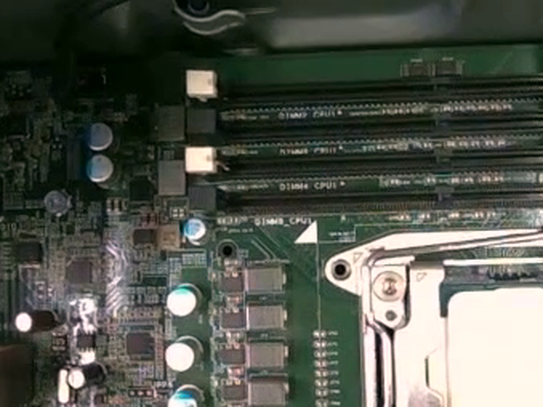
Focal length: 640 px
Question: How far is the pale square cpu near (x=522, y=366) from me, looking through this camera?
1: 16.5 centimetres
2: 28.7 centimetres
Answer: 1

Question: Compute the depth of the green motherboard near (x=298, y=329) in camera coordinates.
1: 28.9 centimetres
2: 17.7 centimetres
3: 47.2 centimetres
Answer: 2

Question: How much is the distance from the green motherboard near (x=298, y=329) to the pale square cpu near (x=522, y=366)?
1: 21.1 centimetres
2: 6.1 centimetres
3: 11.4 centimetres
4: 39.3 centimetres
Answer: 2

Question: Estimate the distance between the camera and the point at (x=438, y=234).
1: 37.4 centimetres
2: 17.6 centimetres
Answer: 2

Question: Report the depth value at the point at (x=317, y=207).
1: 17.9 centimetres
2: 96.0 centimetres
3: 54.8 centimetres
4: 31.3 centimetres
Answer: 1

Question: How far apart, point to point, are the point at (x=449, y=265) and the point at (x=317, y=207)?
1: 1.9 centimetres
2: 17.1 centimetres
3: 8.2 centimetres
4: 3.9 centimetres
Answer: 4

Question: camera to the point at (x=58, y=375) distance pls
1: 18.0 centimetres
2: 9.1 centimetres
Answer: 1

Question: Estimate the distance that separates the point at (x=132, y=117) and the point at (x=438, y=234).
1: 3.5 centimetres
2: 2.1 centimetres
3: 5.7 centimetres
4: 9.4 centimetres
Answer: 4

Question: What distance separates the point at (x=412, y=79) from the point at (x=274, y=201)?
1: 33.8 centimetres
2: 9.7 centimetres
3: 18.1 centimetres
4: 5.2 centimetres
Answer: 4

